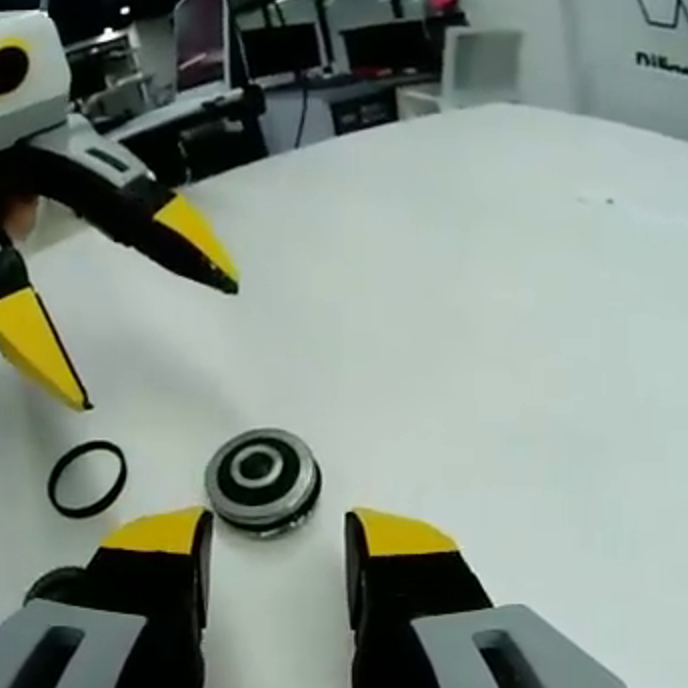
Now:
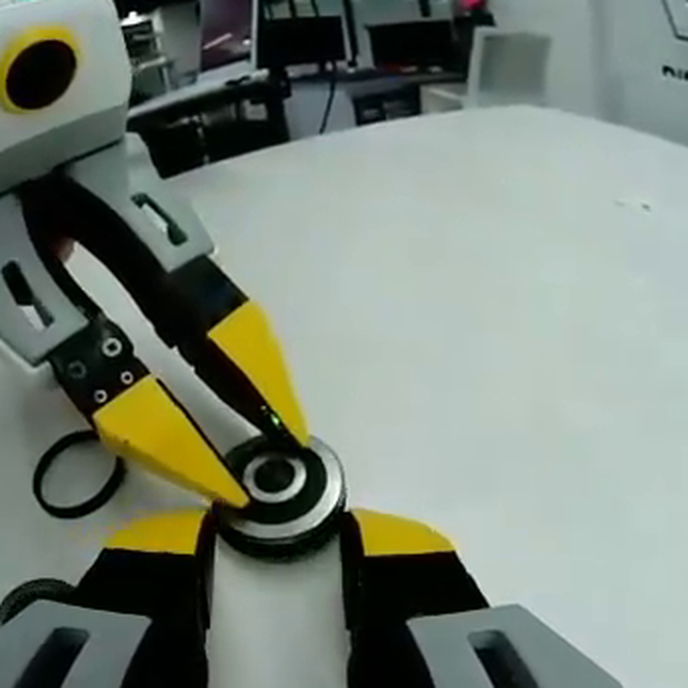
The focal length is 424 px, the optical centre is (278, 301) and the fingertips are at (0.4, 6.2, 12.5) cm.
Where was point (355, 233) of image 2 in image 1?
[332, 245]
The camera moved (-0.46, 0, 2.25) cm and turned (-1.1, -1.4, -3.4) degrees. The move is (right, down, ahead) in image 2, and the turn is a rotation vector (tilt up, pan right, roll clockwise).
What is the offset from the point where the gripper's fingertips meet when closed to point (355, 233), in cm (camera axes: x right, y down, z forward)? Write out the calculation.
Same point in image 1: (332, 245)
Lens distortion: small
Without the rotation = (332, 245) rotated by (1.1, 1.4, 3.4) degrees = (346, 240)
Disparity in x = 346 − 355 = -9 px, too small to triangulate
Estimated depth ≈ 30.6 cm
Right of the camera = (x − centre x) × depth / focal length = (355 − 278) × 30.6 / 424 = 5.6 cm
Down from the camera = (y − centre y) × depth / focal length = (233 − 301) × 30.6 / 424 = -4.9 cm
Offset = (right, down, depth) − fingertips = (5.6, -4.9, 30.6) − (0.4, 6.2, 12.5) = (5.2, -11.1, 18.1) cm
Is that point where the fingertips would close? no
